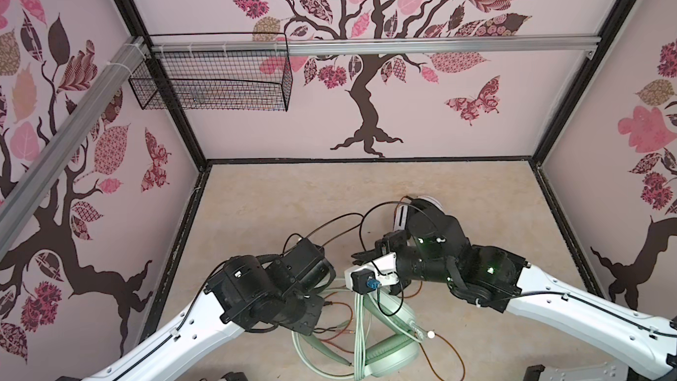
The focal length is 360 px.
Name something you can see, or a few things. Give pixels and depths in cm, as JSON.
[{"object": "black wire basket", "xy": [203, 65], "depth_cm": 94.5}]
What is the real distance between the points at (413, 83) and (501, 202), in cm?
45.7
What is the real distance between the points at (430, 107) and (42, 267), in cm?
102.4
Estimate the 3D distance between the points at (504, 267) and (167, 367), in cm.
44.7
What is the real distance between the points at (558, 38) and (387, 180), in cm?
61.7
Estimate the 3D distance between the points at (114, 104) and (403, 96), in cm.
76.6
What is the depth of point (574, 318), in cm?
44.8
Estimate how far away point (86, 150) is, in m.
0.744
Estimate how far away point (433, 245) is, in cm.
51.1
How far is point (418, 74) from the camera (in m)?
1.039
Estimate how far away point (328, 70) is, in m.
1.020
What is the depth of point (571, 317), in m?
0.451
